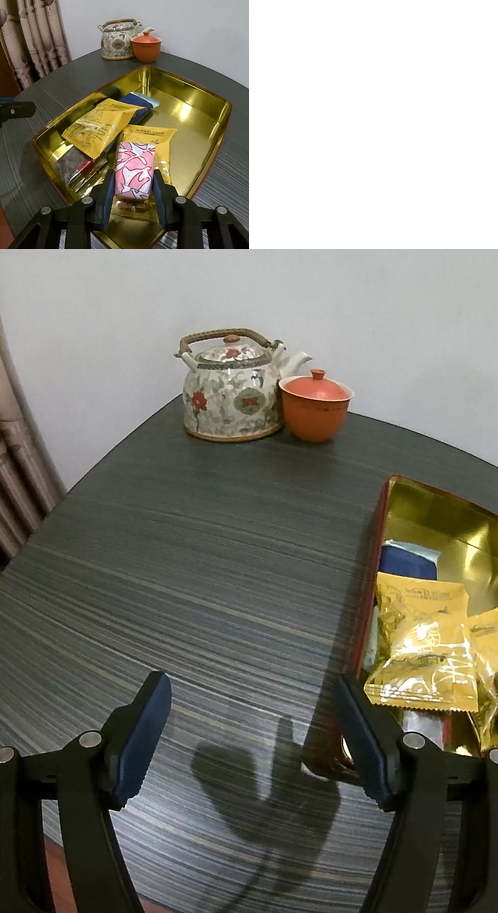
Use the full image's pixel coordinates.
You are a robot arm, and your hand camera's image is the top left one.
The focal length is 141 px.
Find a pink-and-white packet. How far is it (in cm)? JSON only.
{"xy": [134, 168], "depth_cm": 11.0}
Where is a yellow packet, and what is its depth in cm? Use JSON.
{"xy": [152, 137], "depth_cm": 15.6}
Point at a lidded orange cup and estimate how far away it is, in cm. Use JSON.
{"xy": [146, 46], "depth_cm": 30.9}
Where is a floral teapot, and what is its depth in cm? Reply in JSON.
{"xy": [118, 39], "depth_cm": 33.3}
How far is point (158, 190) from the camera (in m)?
0.093
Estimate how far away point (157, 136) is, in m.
0.157
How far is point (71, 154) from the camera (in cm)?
15.5
